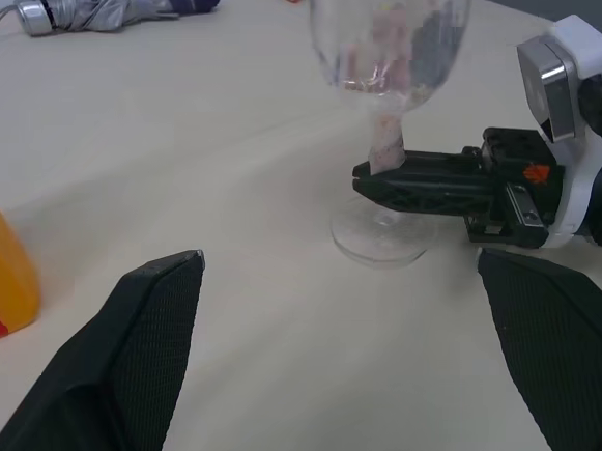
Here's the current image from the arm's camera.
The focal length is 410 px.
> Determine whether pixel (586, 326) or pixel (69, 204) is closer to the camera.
pixel (586, 326)
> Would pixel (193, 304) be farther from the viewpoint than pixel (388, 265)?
no
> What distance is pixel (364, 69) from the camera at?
183mm
